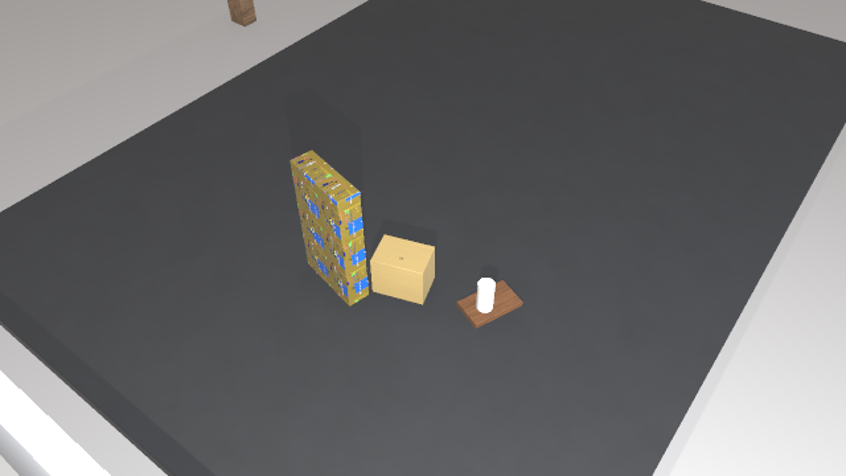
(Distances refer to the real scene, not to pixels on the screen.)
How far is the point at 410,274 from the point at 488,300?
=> 11.1 centimetres
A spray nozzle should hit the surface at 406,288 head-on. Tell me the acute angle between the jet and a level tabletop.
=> 0°
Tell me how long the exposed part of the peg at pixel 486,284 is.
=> 4.6 centimetres
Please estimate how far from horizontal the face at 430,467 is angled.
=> 0°
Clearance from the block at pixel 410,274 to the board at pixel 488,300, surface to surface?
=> 4.6 centimetres
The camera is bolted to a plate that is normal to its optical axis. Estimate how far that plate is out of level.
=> 45°
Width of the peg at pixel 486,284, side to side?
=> 2.4 centimetres
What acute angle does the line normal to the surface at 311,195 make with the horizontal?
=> 0°
